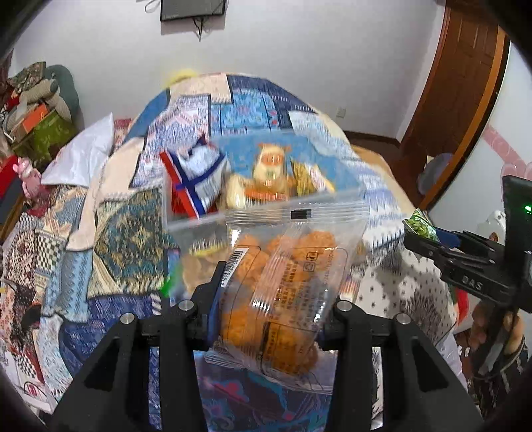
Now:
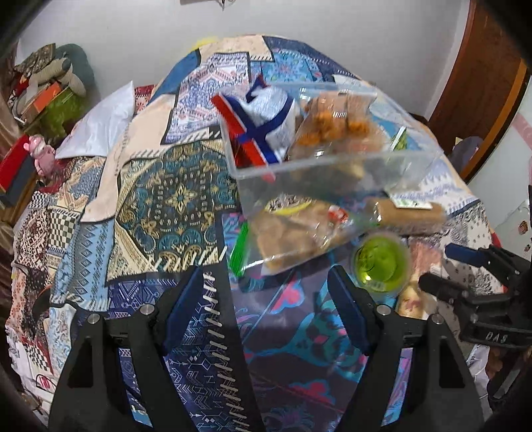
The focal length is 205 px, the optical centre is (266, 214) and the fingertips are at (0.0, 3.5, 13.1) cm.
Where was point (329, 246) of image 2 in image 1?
[229, 282]
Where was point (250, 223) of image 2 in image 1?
[179, 261]
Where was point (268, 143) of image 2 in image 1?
[197, 193]
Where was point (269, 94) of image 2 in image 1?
[203, 153]
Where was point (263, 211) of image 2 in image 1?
[188, 253]
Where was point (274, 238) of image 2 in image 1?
[194, 273]
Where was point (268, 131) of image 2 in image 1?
[197, 184]
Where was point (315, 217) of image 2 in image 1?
[224, 259]
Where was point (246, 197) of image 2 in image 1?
[180, 241]
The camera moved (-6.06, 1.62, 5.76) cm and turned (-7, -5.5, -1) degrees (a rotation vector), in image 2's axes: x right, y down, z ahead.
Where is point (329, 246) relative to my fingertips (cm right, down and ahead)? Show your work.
Same point in image 1: (229, 282)
Lens distortion: small
Without the rotation = (229, 282) rotated by (7, 5.5, 1) degrees = (249, 254)
Shift in x = 249 - 329 = -80 px
Pixels from centre = 249 - 266 = -17 px
Depth = (focal length * move right - pixels from centre * move ahead) / shift = (205 * (-6.06) - (-17) * 5.76) / (-80) = (-1242.3 - (-97.92)) / (-80) = -1144.38 / (-80) = 14.3 cm
Right of the camera ~ 4.5 cm
Down from the camera ~ 2.3 cm
Offset = (right, down, depth) - fingertips = (4.5, 2.3, 14.3) - (0.0, 3.5, 13.1) = (4.5, -1.2, 1.2) cm
Between the fingers? maybe
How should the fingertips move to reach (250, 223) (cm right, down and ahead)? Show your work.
Same point in image 1: (179, 261)
Lens distortion: too large to triangulate
Depth by eye ~ 15.2 cm
Right of the camera = (x - centre x) * depth / focal length = (250 - 266) * 15.2 / 205 = -1.2 cm
Down from the camera = (y - centre y) * depth / focal length = (223 - 214) * 15.2 / 205 = 0.7 cm
Offset = (right, down, depth) - fingertips = (-1.2, 0.7, 15.2) - (0.0, 3.5, 13.1) = (-1.2, -2.8, 2.1) cm
Between the fingers? no
